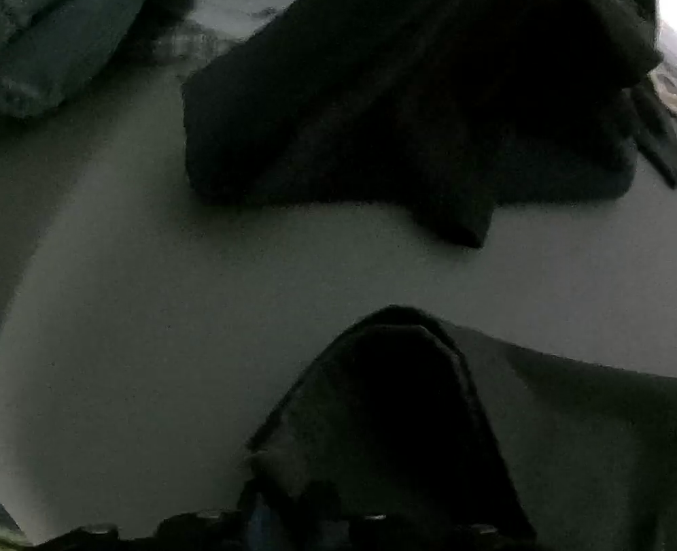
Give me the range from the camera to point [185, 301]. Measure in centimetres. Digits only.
22.0
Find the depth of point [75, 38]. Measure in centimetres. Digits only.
21.2
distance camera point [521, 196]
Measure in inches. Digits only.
11.4
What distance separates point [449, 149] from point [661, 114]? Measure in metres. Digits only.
0.321
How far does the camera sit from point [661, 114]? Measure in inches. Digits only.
16.2
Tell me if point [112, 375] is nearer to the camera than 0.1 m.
No
